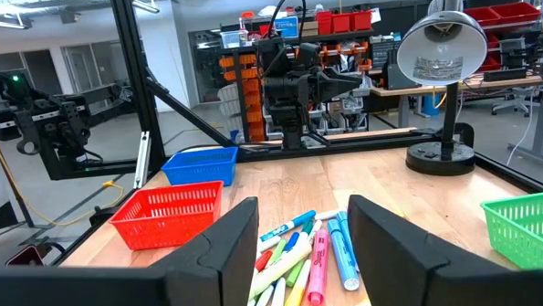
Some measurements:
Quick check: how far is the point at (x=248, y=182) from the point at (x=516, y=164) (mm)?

2800 mm

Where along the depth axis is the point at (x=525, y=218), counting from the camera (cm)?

35 cm

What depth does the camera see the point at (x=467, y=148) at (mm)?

599 mm

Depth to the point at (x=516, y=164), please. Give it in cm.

246 cm

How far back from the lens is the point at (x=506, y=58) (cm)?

358 cm

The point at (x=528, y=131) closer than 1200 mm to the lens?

nope

